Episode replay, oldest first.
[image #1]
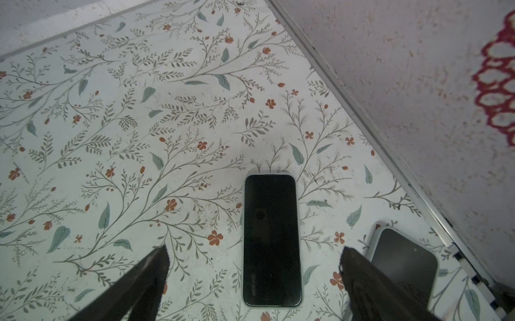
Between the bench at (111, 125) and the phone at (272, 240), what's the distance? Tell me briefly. approx 29.9 cm
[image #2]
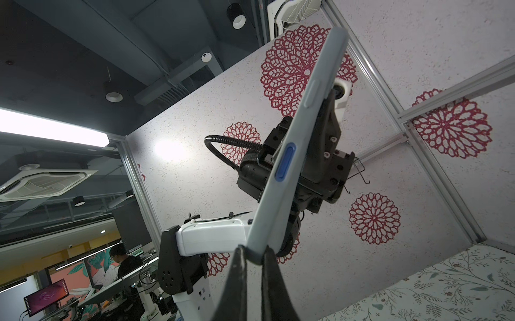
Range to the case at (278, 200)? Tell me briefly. Depth: 9.4 cm.
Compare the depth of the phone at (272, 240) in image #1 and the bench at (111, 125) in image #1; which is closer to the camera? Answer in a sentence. The phone is closer.
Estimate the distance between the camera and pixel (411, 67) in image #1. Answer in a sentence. I'd say 24.9 cm.
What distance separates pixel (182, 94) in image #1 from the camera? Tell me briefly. Somewhere near 30.5 cm.
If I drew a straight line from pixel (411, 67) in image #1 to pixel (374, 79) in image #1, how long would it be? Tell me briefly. Around 6.0 cm.
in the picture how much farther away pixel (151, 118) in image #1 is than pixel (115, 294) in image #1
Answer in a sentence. The gap is 22.9 cm.
